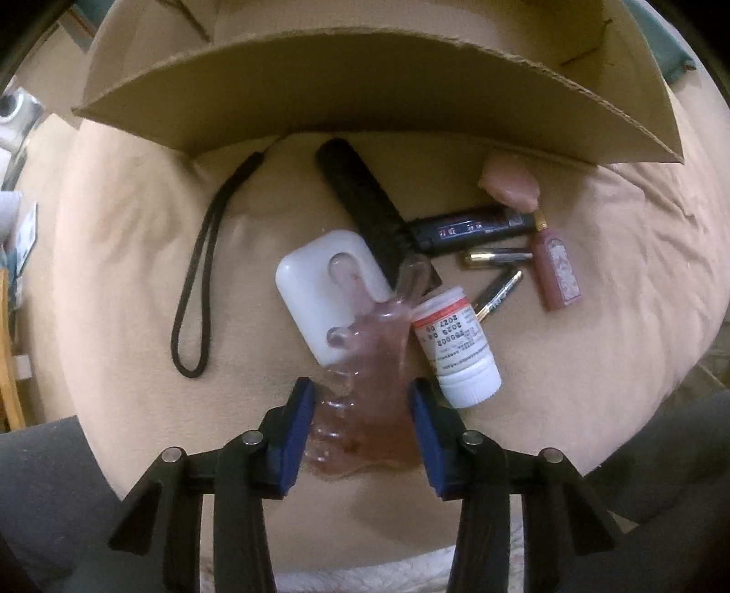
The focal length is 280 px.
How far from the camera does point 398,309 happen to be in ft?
0.350

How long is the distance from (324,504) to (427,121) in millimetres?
200

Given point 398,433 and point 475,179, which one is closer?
point 398,433

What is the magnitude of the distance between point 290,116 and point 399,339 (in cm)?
10.9

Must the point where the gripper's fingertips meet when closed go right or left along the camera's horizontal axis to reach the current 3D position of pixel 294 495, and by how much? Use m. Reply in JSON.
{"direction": "left", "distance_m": 0.034}

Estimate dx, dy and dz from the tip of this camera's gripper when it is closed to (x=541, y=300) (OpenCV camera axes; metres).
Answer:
(0.098, -0.040, 0.000)

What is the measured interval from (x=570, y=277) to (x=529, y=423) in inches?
3.30

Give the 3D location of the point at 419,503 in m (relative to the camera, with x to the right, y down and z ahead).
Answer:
(0.031, 0.102, 0.121)

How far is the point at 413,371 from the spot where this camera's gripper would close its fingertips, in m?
0.026

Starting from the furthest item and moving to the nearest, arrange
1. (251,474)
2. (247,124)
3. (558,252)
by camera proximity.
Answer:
(558,252) → (247,124) → (251,474)

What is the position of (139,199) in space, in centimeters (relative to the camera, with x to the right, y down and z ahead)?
(-13.1, -6.5, 11.7)

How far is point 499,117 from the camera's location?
98mm

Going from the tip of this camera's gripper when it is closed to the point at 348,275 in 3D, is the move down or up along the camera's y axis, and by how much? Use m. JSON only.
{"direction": "up", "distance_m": 0.048}

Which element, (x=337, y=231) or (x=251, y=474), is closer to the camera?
(x=251, y=474)

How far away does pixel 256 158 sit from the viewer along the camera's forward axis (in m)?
0.121

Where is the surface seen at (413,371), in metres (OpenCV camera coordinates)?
(0.023, 0.027, 0.123)

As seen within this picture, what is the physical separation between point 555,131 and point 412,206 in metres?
0.092

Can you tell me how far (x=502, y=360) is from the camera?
0.127 m

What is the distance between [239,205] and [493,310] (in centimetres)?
13.5

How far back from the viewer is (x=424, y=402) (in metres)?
0.095

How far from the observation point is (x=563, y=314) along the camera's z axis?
0.430 feet

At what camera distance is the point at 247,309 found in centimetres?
11.9

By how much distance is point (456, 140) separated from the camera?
0.131 metres

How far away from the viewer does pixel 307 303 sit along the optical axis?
0.106 meters

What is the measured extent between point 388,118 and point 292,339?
114mm

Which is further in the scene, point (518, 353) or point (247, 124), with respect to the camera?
point (518, 353)

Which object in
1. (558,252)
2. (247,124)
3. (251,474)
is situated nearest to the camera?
(251,474)
